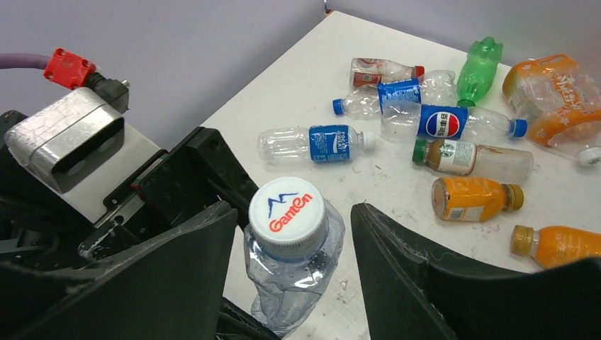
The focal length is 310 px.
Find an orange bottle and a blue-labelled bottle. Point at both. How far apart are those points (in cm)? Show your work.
Orange bottle: at (470, 198), depth ≈ 43.5 cm
Blue-labelled bottle: at (322, 143), depth ≈ 54.3 cm
Gap in the image plane ≈ 22.1 cm
Depth gap = 54.3 − 43.5 = 10.8 cm
Straight-line distance = √(gap in the image plane² + depth gap²) = √(22.1² + 10.8²) = 24.6 cm
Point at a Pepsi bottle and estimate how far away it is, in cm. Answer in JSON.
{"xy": [474, 124], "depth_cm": 51.9}
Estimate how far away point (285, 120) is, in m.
0.66
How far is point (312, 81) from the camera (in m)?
0.71
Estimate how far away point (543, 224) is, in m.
0.45
